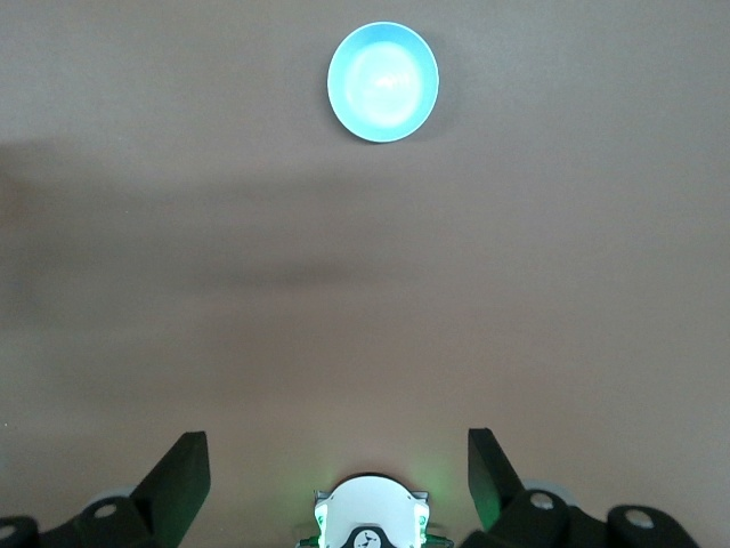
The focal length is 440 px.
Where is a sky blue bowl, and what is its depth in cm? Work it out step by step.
Pixel: (383, 71)
Edge pixels: (327, 82), (438, 82)
Apparent size = 438 - 327 = 111 px
True size ~ 12.0 cm
Distance = focal length * true size / apparent size = 440 * 12.0 / 111 = 47.6 cm
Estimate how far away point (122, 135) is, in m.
0.538
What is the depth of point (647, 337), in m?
0.602
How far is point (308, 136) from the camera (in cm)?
53.1
